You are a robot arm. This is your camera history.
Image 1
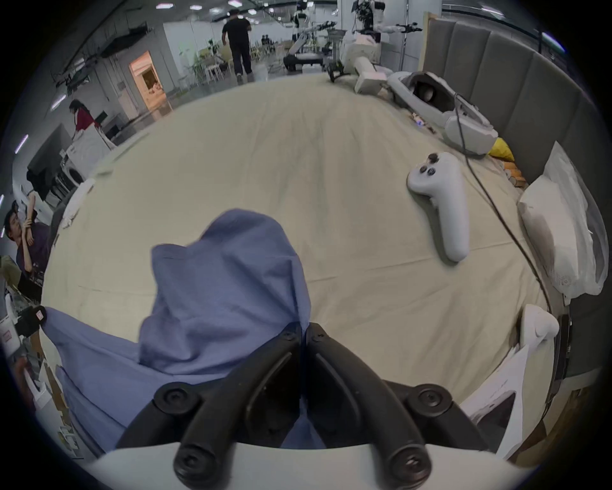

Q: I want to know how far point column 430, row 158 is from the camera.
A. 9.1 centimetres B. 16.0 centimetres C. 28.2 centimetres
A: B.
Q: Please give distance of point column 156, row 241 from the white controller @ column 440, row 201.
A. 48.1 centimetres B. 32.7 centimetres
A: B.
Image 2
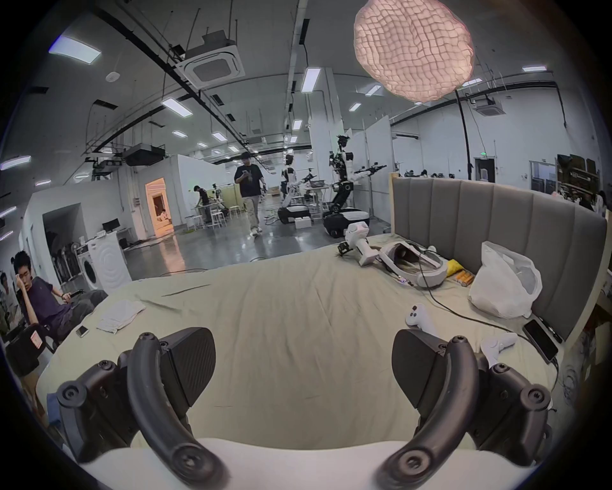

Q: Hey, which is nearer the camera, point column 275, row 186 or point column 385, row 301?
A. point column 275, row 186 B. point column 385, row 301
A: B.
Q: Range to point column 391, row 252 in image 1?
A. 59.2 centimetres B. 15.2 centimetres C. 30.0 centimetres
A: B.
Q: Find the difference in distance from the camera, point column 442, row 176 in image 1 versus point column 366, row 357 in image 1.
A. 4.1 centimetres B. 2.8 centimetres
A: B.
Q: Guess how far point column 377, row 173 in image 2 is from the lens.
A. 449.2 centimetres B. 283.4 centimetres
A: B.
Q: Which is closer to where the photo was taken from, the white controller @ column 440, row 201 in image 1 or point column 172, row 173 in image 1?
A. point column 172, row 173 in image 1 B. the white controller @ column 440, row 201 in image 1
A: B.
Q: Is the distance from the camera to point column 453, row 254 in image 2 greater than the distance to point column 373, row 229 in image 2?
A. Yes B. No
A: B.
